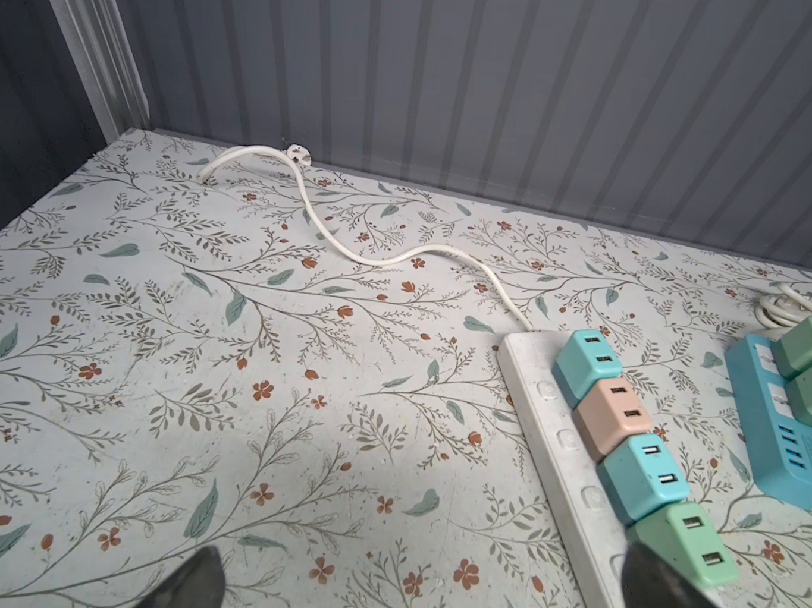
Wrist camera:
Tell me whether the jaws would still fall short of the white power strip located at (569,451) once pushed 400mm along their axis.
nope
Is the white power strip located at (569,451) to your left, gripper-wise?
nope
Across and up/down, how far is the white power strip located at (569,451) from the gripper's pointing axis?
right: 113mm, down: 117mm
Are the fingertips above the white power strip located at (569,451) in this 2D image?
nope
